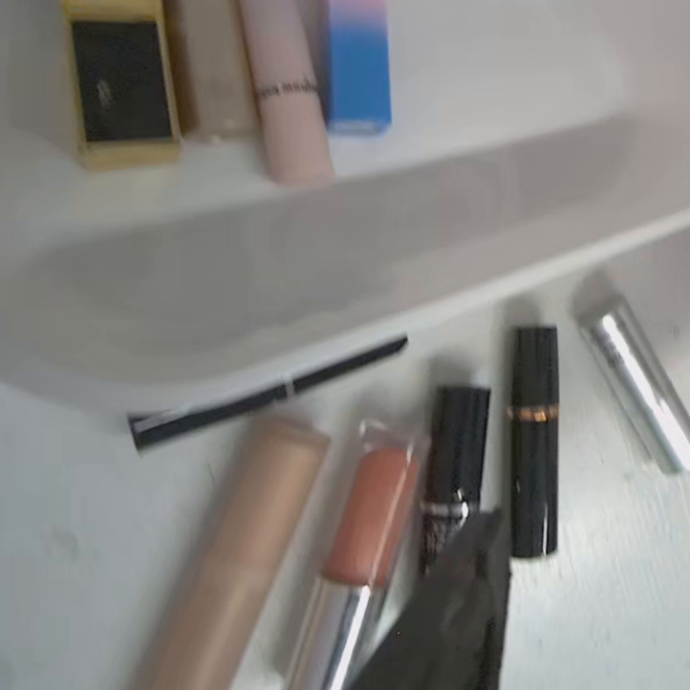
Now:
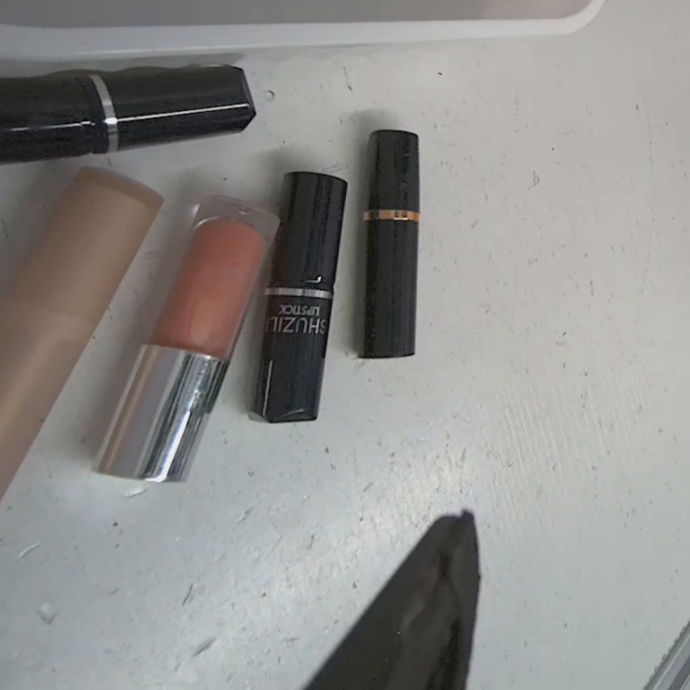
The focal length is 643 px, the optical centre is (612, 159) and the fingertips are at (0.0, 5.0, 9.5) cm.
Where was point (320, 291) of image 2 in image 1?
[468, 506]
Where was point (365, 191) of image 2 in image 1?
[508, 389]
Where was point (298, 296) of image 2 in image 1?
[446, 514]
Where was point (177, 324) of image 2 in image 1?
[343, 559]
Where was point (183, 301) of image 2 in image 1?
[348, 536]
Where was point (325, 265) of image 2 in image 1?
[471, 478]
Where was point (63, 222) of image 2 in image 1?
[249, 479]
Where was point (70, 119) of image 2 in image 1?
[260, 395]
